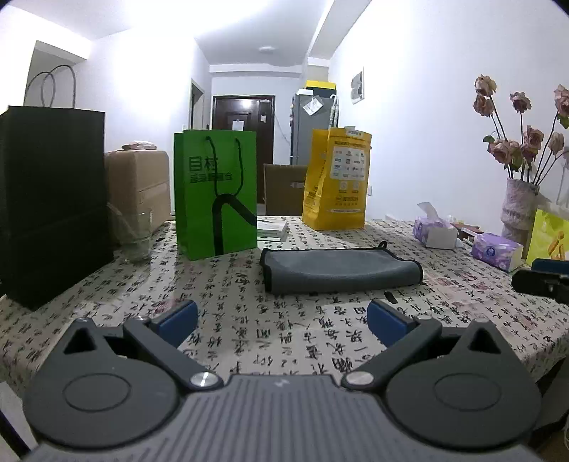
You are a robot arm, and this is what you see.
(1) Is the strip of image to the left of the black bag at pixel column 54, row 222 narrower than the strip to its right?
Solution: Yes.
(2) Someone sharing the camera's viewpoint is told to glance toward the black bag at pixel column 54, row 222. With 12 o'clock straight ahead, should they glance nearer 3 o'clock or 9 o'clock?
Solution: 9 o'clock.
